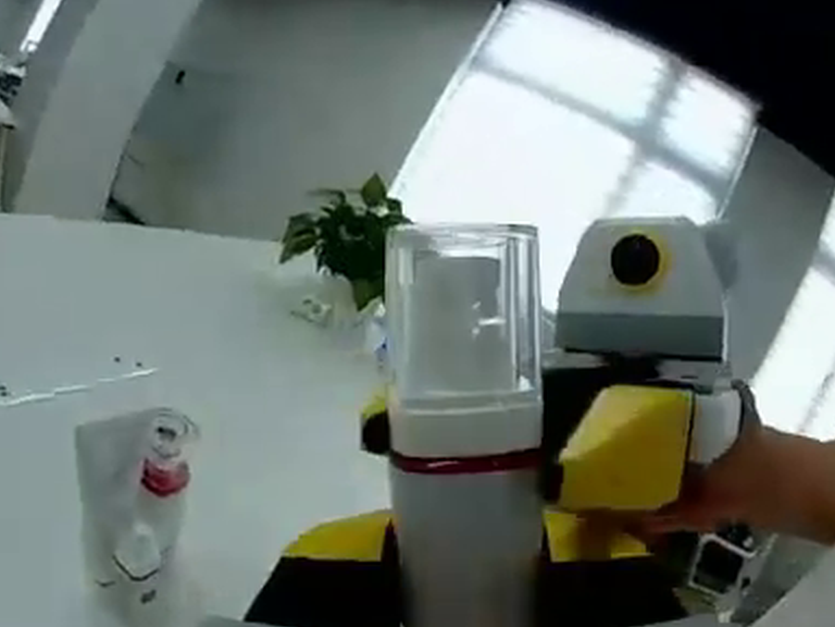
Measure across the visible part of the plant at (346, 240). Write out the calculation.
True span ≈ 26.0 cm
Opposite edges: (328, 271), (382, 184)
Span in pixels = √((382 - 328)² + (271 - 184)²) = 102 px
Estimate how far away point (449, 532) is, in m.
0.083
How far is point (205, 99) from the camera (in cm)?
270.9
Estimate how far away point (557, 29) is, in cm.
235.4
